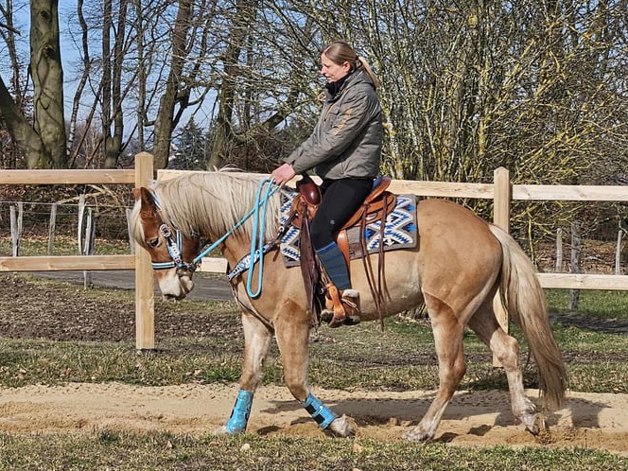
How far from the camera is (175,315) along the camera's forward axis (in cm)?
1431

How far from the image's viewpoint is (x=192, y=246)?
599cm

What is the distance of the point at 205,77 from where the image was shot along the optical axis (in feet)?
48.5

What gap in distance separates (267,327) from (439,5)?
8129mm

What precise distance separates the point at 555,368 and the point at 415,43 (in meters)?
7.91

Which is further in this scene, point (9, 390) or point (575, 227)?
point (575, 227)

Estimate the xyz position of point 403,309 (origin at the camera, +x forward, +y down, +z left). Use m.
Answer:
(6.16, 0.49, -0.60)

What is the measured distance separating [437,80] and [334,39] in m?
1.64

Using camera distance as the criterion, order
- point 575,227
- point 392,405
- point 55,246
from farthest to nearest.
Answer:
1. point 55,246
2. point 575,227
3. point 392,405

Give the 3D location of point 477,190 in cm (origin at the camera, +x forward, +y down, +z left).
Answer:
(964, -47, -170)

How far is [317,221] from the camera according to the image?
586 cm

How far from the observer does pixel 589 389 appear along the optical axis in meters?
8.18

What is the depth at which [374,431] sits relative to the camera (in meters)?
6.43

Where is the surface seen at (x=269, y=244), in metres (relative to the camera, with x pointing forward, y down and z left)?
(5.96, 0.06, 0.29)

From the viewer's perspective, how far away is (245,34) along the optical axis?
14183 millimetres

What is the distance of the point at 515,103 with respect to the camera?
1347cm

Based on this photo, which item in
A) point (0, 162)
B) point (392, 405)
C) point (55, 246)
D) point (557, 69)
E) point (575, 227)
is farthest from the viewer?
point (0, 162)

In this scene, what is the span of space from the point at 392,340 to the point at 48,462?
25.3ft

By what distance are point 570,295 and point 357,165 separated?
1273 cm

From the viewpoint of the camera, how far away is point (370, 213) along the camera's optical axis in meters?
5.98

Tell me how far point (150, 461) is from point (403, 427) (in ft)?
7.21

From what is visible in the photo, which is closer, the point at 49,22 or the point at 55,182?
the point at 55,182

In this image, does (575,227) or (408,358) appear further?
(575,227)
